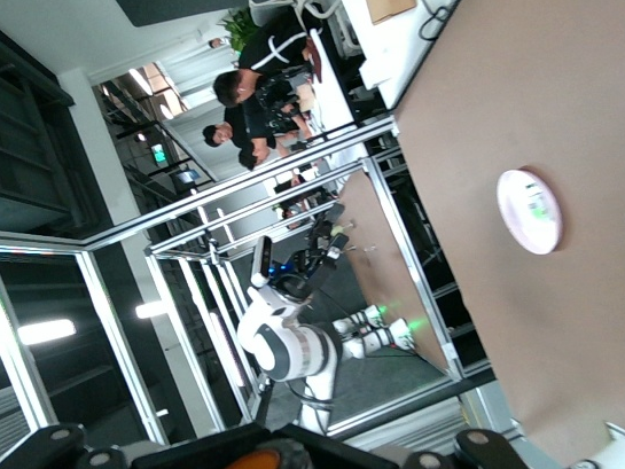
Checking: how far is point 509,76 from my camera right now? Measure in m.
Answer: 0.83 m
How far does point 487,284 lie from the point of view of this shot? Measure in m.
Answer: 1.31 m
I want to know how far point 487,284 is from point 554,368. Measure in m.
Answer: 0.30 m
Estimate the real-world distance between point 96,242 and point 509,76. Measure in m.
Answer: 1.30 m
